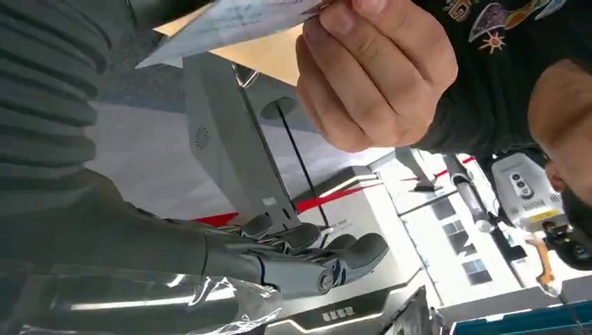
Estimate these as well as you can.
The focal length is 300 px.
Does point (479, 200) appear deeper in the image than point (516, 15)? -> yes
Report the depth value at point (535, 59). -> 0.57 meters
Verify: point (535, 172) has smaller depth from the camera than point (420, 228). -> yes
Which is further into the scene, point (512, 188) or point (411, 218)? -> point (411, 218)
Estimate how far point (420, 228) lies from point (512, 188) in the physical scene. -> 3.79 meters
